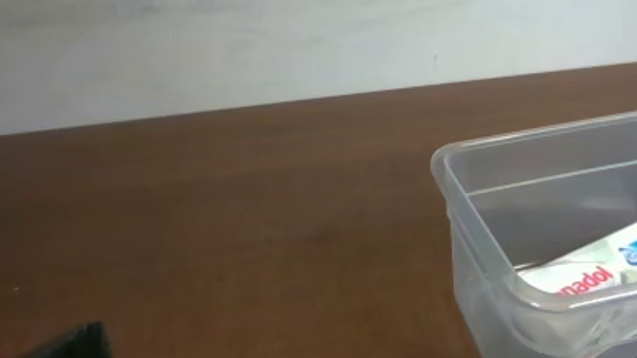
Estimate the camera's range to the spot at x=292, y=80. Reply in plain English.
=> The spot at x=292, y=80 lies at roughly 615 mm from the camera.
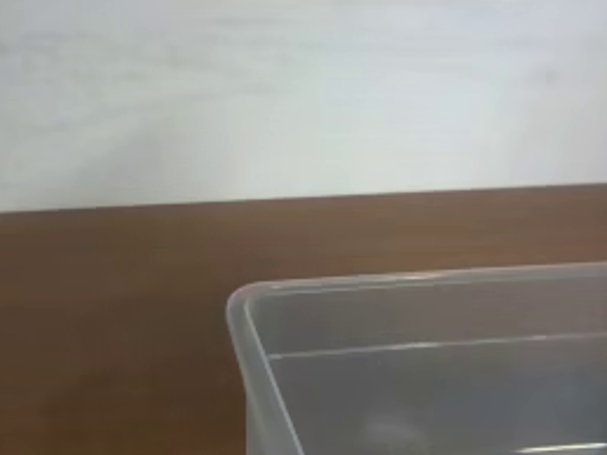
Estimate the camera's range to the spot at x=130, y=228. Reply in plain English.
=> The spot at x=130, y=228 lies at roughly 576 mm from the camera.
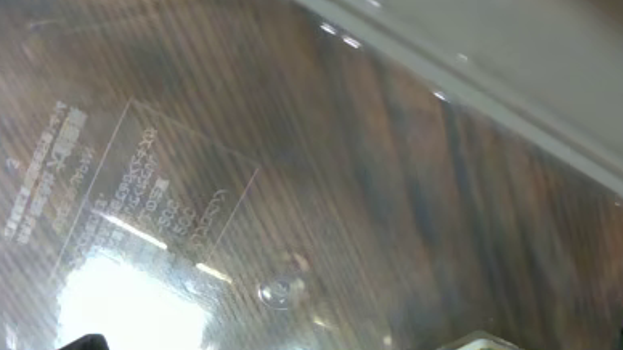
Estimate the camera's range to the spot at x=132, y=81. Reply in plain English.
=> The spot at x=132, y=81 lies at roughly 113 mm from the camera.
